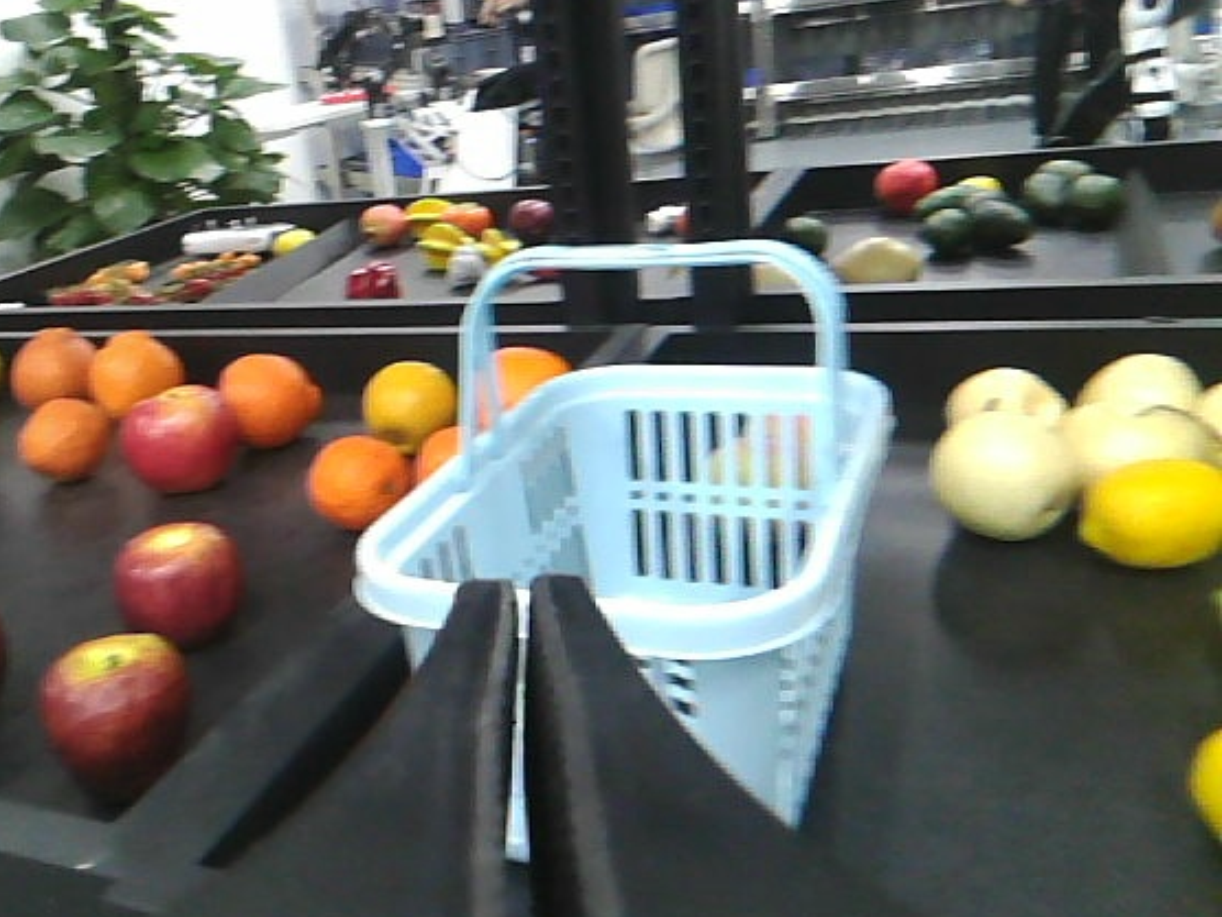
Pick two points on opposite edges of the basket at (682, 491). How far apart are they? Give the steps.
Physical size ≈ 20.2 cm
Endpoints: (464, 399), (857, 565)
Apparent size = sqrt((857 - 464)^2 + (565 - 399)^2) = 427 px
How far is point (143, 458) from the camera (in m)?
0.93
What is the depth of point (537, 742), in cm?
10.4
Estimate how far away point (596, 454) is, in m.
0.65
